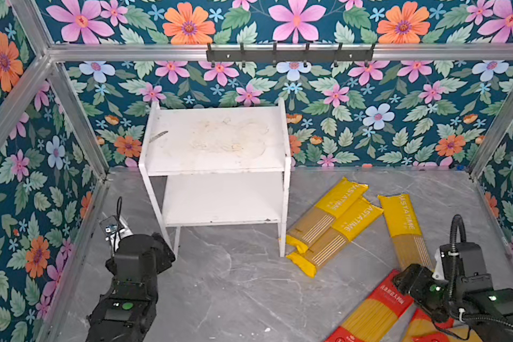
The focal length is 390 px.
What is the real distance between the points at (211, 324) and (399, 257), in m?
0.506
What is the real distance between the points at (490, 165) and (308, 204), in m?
0.581
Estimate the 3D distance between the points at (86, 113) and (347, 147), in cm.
76.9
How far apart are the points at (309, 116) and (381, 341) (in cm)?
62.8
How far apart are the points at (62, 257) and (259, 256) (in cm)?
54.0
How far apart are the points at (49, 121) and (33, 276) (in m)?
0.391
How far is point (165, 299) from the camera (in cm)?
96.6
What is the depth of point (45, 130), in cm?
99.3
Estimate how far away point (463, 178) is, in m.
1.225
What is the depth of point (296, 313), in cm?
93.7
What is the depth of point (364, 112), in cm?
111.7
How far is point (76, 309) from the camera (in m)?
0.954
